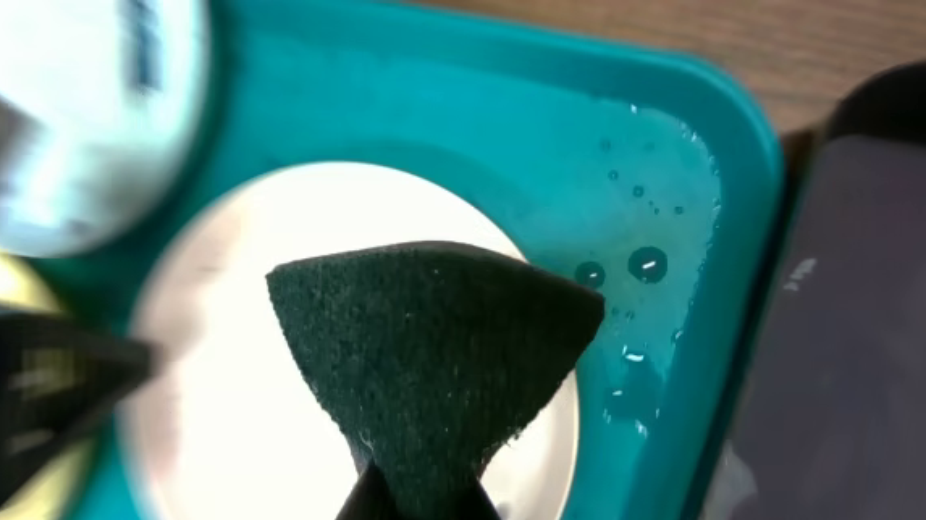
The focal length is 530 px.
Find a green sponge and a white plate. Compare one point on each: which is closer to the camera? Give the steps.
Green sponge: pixel (441, 333), depth ≈ 8.0 cm
White plate: pixel (236, 446), depth ≈ 22.1 cm
Compare the depths: 8.0 < 22.1
Closer to the camera: green sponge
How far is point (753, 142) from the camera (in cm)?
16.9
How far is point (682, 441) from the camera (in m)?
0.175
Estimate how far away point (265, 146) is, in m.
0.228
